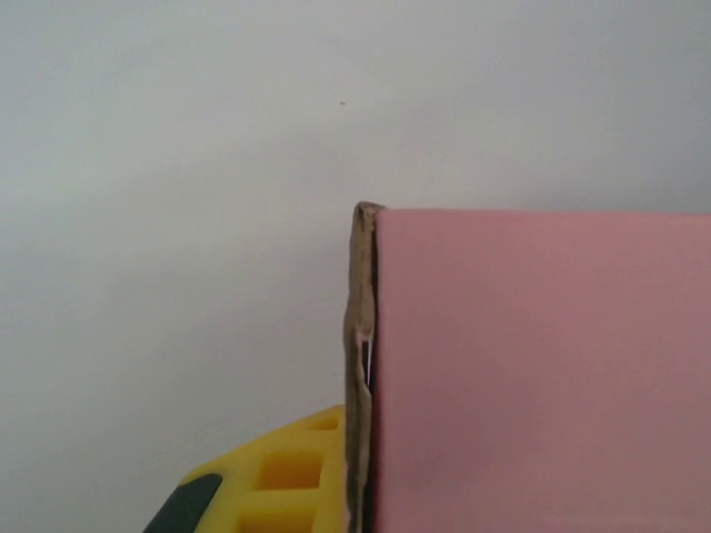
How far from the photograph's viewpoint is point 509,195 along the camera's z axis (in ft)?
0.691

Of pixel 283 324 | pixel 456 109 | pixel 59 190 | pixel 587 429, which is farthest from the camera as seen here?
pixel 456 109

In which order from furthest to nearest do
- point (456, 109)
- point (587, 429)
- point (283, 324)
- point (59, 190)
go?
point (456, 109), point (59, 190), point (283, 324), point (587, 429)

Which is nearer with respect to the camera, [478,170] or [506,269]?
[506,269]

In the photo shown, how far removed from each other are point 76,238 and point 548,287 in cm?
19.0

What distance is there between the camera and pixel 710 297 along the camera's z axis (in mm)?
71

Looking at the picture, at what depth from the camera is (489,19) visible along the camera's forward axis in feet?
0.986

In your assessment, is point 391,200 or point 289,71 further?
point 289,71

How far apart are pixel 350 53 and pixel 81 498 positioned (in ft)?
0.849

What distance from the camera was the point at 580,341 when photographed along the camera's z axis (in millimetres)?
66

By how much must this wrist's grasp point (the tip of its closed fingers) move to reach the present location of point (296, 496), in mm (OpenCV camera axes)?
(-10, -3, -34)

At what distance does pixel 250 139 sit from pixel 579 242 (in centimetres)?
18.5

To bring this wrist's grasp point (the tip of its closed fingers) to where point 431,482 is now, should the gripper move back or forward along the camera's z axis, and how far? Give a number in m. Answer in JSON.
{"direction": "back", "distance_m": 0.037}

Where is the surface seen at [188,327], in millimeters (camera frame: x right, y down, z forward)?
(-63, 23, 166)

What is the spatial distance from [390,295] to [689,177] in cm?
23.5

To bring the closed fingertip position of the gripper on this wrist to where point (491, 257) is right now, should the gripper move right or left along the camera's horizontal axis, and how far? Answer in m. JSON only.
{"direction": "right", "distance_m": 0.021}

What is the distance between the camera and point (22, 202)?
0.194 metres

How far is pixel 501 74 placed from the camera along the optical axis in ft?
0.869

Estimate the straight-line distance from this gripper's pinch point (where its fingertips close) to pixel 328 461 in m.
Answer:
0.025

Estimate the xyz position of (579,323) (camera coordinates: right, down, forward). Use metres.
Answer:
(0.035, 0.009, 0.067)

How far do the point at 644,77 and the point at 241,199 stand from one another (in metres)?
0.261

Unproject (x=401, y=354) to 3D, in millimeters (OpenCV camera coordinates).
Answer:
(7, 13, 64)

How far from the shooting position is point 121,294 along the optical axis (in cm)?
17.2

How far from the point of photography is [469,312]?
68 millimetres

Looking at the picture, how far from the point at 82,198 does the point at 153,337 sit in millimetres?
83

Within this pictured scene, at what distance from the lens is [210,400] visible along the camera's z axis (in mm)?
152
